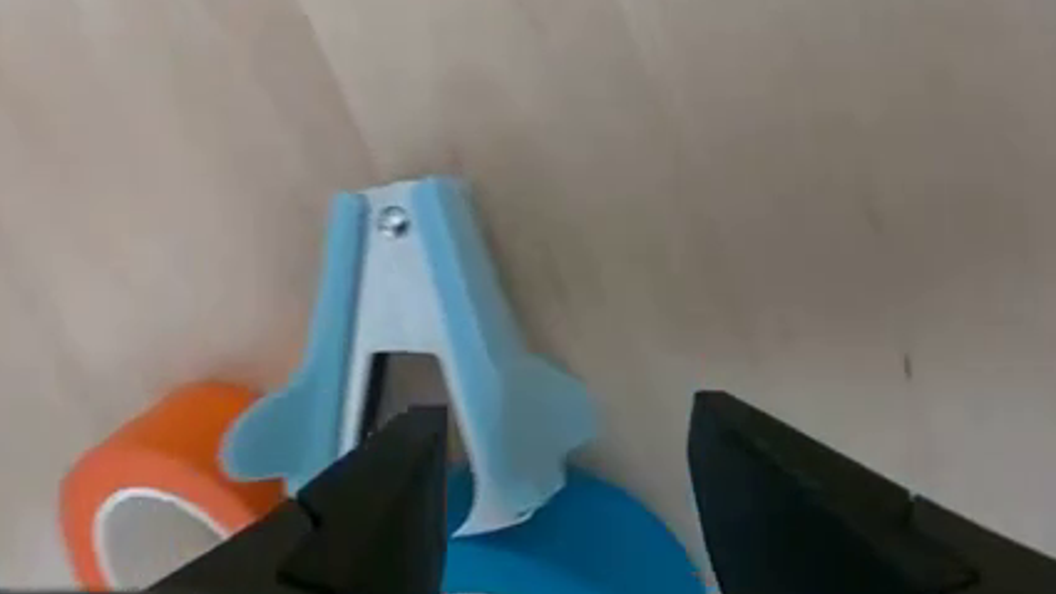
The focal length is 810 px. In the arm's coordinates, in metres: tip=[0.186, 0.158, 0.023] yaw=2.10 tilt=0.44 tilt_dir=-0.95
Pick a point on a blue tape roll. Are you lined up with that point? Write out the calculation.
Blue tape roll: at (560, 580)
Spot straight below the gripper: (621, 352)
Gap right in the image ≈ -0.001 m
Gap up in the image ≈ -0.030 m
Image right, in the arm's axes = (cos(yaw), sin(yaw)) = (cos(2.10), sin(2.10)) = (-0.505, 0.863)
Image up, in the arm's axes = (-sin(yaw), cos(yaw)) = (-0.863, -0.505)
Move = gap right × image right + gap up × image up = -0.001 × (-0.505, 0.863) + (-0.030) × (-0.863, -0.505) = (0.026, 0.014) m
Target = tip + move = (0.186, 0.158) + (0.026, 0.014) = (0.212, 0.172) m
Distance to move = √(0.026² + 0.014²) = 0.030 m
Lined up (within 0.02 m)? 0.030 ≥ 0.02, so no
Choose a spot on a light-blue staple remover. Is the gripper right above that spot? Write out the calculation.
Light-blue staple remover: at (413, 334)
Spot straight below the gripper: (621, 352)
Gap right in the image ≈ -0.028 m
Gap up in the image ≈ 0.005 m
Image right, in the arm's axes = (cos(yaw), sin(yaw)) = (cos(2.10), sin(2.10)) = (-0.505, 0.863)
Image up, in the arm's axes = (-sin(yaw), cos(yaw)) = (-0.863, -0.505)
Move = gap right × image right + gap up × image up = -0.028 × (-0.505, 0.863) + 0.005 × (-0.863, -0.505) = (0.010, -0.027) m
Target = tip + move = (0.186, 0.158) + (0.010, -0.027) = (0.196, 0.131) m
Distance to move = √(0.010² + (-0.027)²) = 0.029 m
Lined up (within 0.02 m)? 0.029 ≥ 0.02, so no
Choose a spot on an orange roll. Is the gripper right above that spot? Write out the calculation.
Orange roll: at (152, 508)
Spot straight below the gripper: (621, 352)
Gap right in the image ≈ -0.090 m
Gap up in the image ≈ -0.046 m
Image right, in the arm's axes = (cos(yaw), sin(yaw)) = (cos(2.10), sin(2.10)) = (-0.505, 0.863)
Image up, in the arm's axes = (-sin(yaw), cos(yaw)) = (-0.863, -0.505)
Move = gap right × image right + gap up × image up = -0.090 × (-0.505, 0.863) + (-0.046) × (-0.863, -0.505) = (0.085, -0.054) m
Target = tip + move = (0.186, 0.158) + (0.085, -0.054) = (0.271, 0.104) m
Distance to move = √(0.085² + (-0.054)²) = 0.101 m
Lined up (within 0.02 m)? 0.101 ≥ 0.02, so no
